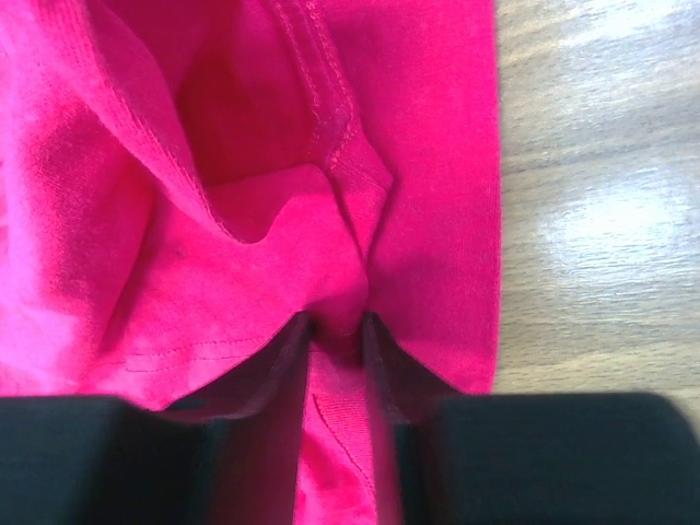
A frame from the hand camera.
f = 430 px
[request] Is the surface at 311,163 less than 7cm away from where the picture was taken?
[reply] no
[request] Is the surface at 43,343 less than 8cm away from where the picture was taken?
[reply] no
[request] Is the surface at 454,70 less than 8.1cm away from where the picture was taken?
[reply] no
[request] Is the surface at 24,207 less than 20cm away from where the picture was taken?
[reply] yes
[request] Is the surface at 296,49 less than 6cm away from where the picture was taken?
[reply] no
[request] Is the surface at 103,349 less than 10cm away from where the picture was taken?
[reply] no
